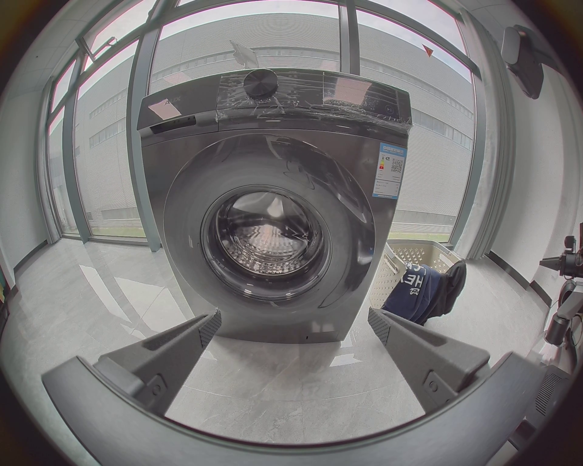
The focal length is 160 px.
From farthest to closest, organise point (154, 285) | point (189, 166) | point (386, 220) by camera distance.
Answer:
point (154, 285) > point (386, 220) > point (189, 166)

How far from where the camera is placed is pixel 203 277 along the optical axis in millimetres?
390

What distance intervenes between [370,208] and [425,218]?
142.0cm

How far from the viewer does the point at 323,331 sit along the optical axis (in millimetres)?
519

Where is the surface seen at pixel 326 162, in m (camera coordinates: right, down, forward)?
(0.062, -0.131, 0.274)

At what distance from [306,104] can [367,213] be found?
24.3 centimetres

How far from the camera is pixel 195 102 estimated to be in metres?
0.211

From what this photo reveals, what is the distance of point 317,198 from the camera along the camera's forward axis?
310 mm

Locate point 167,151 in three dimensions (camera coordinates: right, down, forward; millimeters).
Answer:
(-262, -171, 255)

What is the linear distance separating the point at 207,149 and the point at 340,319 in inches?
23.78

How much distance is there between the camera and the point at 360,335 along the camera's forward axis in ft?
1.967

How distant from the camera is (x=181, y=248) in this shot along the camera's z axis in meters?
0.327

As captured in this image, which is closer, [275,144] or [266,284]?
[275,144]

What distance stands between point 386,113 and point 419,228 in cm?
147.3

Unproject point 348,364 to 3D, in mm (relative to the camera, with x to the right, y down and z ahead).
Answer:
(214, 510, 487)

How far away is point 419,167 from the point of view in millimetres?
1016

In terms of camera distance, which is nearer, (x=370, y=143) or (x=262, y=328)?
(x=370, y=143)

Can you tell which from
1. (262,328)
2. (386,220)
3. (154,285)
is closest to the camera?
(386,220)

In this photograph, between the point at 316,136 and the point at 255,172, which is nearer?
the point at 316,136

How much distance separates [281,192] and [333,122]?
0.165 m

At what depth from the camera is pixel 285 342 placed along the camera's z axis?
21.93 inches

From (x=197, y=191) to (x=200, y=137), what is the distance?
0.351 ft

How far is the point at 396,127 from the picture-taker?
233 mm
